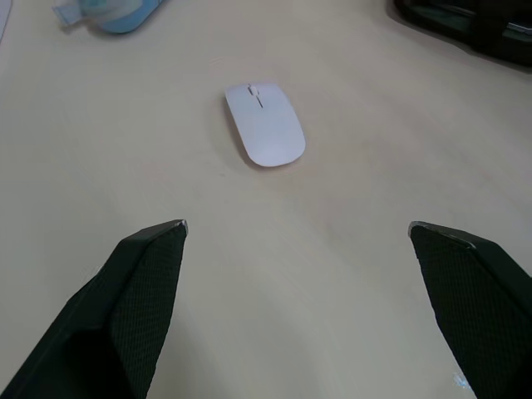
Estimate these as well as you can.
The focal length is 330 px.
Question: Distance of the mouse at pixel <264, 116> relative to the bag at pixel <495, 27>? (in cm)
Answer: About 28.4 centimetres.

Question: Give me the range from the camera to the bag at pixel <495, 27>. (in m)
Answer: About 0.359 metres.

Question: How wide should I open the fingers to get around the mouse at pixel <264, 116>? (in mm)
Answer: About 57 millimetres.

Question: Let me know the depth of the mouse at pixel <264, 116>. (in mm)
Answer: About 307 millimetres.

